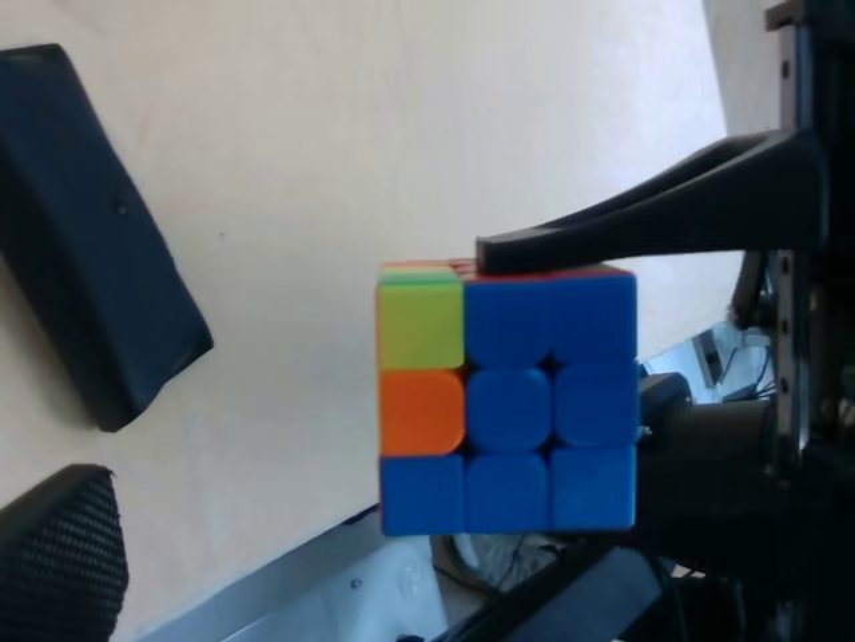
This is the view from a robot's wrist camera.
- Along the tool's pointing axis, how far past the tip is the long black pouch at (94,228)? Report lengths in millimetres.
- 252 millimetres.
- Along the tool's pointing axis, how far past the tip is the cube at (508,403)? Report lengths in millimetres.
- 36 millimetres.
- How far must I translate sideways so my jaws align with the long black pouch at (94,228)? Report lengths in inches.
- My estimate is 5.9 inches left.
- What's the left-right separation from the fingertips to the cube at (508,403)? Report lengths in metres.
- It comes to 0.011 metres right.
